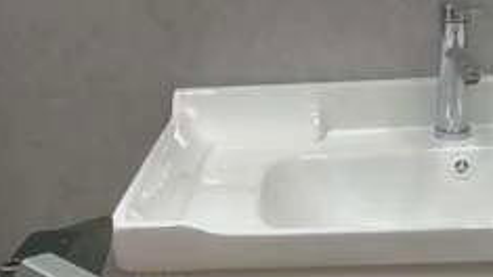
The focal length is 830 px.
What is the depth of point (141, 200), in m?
0.84
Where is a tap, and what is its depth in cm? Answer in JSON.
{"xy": [458, 72], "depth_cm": 111.3}
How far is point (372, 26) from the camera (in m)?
1.19
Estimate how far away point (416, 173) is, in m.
1.09
